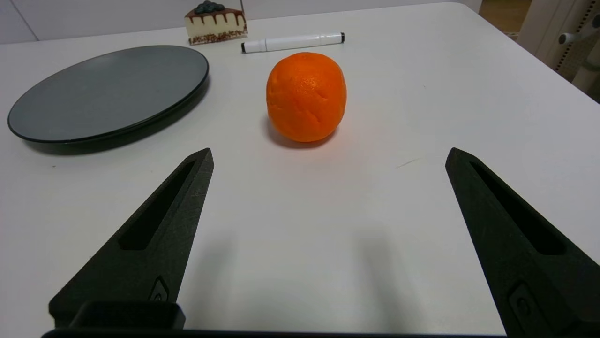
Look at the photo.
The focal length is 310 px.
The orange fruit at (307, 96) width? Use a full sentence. Edge to edge, the orange fruit at (307, 96) spans 7.0 cm.
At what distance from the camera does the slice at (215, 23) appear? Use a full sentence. The distance from the camera to the slice at (215, 23) is 48.3 cm.
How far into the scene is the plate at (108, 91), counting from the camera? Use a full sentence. The image puts the plate at (108, 91) at a depth of 39.1 cm.
